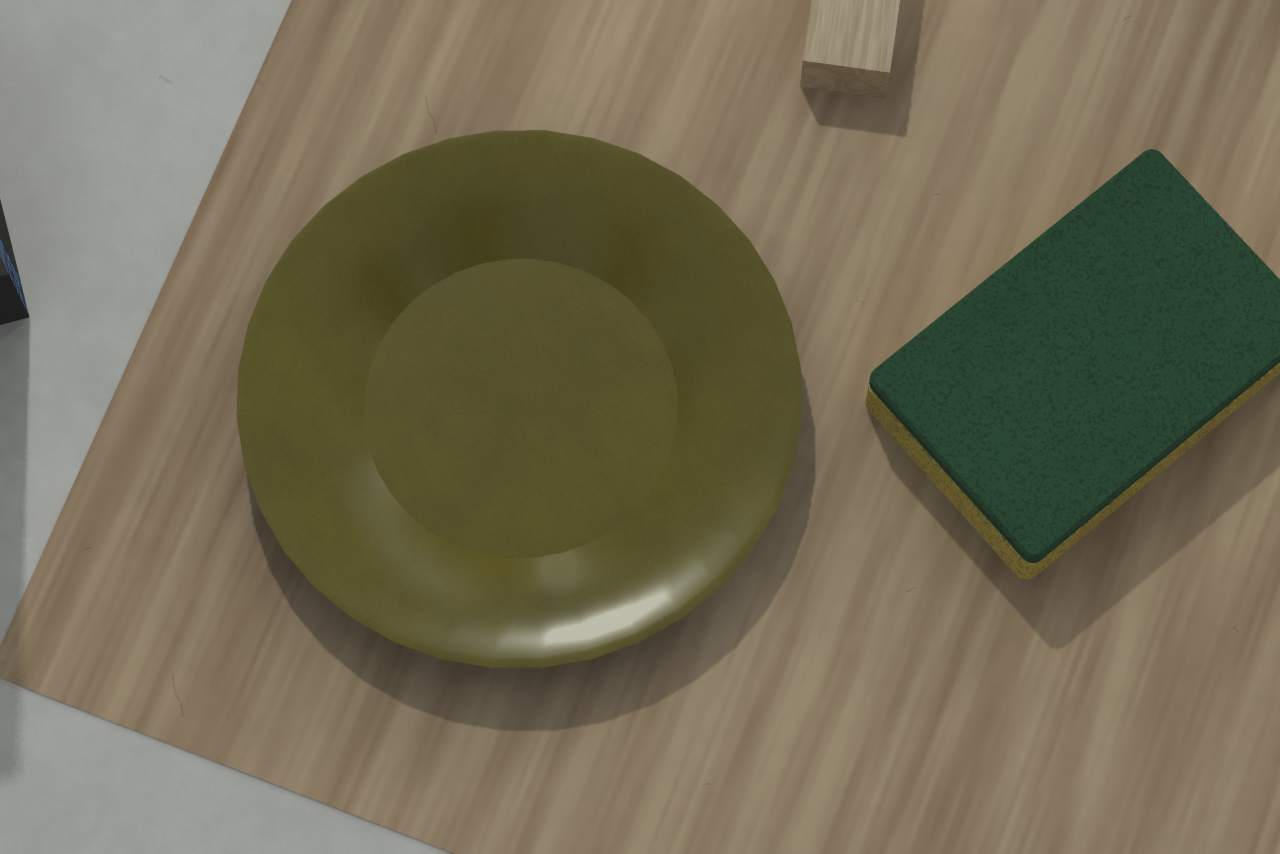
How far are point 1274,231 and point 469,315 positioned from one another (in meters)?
0.23

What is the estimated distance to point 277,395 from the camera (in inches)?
41.06

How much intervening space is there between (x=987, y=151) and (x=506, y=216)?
0.461ft

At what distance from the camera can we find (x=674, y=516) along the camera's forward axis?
103.7 centimetres

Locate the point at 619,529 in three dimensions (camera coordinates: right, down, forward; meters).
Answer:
(-0.006, 0.028, 1.041)

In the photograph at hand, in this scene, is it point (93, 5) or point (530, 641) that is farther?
point (93, 5)

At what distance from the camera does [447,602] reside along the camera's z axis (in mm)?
1027

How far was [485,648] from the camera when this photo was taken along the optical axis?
1019 millimetres

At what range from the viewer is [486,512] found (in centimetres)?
104.3

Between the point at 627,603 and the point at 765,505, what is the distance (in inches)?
1.84

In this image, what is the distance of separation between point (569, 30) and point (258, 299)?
0.410 feet

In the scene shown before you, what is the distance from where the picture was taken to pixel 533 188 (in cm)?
106.3

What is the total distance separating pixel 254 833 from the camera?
3.350ft

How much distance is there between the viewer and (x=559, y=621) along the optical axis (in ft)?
3.36

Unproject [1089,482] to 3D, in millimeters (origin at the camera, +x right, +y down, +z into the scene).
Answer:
(123, 15, 1024)

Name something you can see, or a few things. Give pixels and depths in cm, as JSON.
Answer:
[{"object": "sponge", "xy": [1084, 364], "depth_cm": 103.4}]
